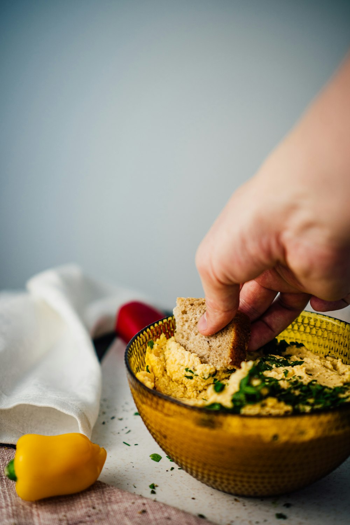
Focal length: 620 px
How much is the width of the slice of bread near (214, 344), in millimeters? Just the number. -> 42
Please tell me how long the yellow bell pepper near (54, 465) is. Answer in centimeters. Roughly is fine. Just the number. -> 6
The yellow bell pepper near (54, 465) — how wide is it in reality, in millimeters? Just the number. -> 37
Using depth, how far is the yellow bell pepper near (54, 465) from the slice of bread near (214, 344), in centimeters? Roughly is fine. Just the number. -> 13
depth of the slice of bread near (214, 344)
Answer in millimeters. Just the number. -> 434
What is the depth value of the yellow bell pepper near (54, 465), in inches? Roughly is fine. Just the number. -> 15
